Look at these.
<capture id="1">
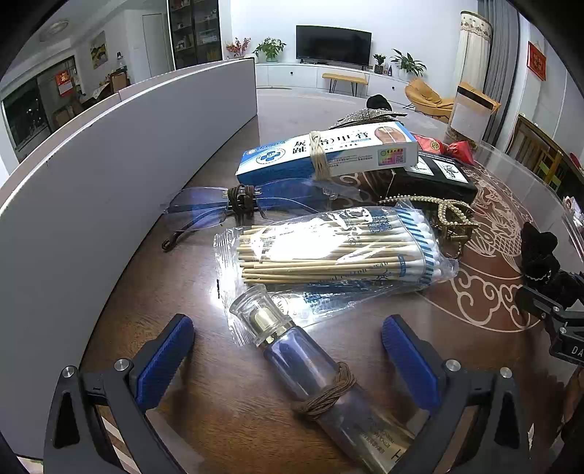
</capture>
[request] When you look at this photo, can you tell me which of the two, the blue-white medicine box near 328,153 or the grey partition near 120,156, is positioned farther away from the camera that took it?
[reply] blue-white medicine box
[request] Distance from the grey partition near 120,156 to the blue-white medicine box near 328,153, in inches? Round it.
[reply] 6
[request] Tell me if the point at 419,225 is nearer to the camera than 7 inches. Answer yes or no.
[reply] Yes.
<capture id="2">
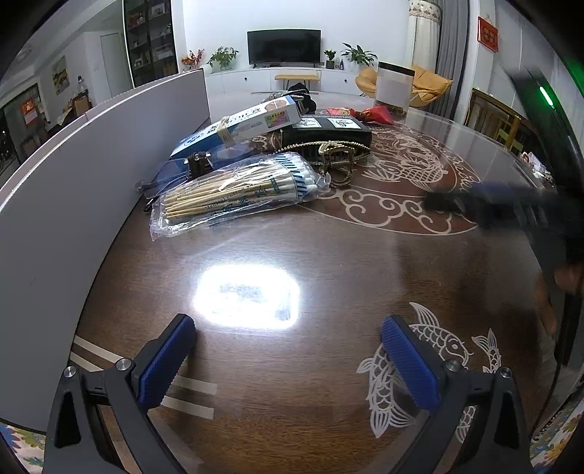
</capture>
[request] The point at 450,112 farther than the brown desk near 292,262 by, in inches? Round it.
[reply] 60
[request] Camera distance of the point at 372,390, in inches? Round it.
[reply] 4
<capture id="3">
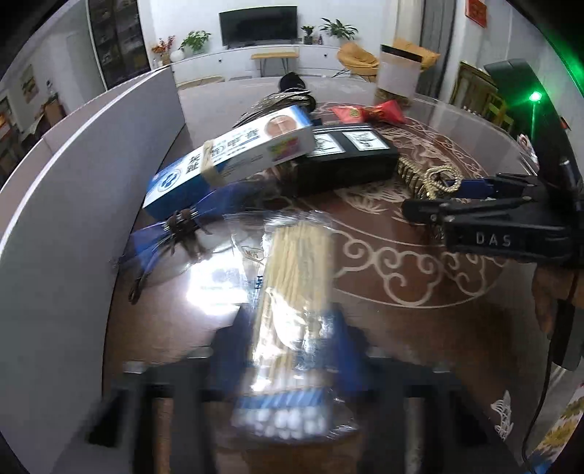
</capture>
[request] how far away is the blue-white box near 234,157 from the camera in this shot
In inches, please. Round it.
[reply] 6
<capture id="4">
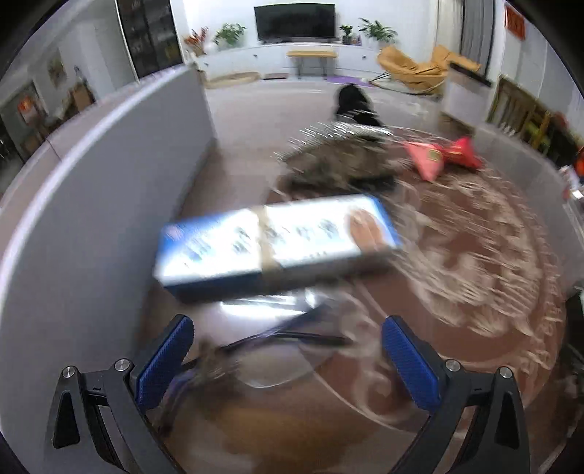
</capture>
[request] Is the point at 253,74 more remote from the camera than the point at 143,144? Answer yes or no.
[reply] Yes.
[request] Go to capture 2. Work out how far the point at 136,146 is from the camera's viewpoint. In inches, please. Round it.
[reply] 7
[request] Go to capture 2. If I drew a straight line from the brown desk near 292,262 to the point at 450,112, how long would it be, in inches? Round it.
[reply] 115
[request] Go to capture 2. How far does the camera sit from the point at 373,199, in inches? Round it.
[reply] 7
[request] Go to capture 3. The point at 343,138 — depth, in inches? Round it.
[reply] 7
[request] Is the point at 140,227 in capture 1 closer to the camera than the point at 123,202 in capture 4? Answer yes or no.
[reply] No.
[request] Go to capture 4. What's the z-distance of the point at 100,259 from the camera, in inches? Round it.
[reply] 4
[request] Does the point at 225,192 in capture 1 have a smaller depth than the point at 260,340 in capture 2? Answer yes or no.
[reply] No.
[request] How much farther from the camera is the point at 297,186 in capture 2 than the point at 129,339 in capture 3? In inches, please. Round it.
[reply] 2
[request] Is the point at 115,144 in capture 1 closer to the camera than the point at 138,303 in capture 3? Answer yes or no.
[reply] Yes.
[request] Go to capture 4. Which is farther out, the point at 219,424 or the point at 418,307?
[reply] point at 418,307
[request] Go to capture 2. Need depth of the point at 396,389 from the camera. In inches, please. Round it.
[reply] 4
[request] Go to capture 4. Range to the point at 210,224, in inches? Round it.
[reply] 5
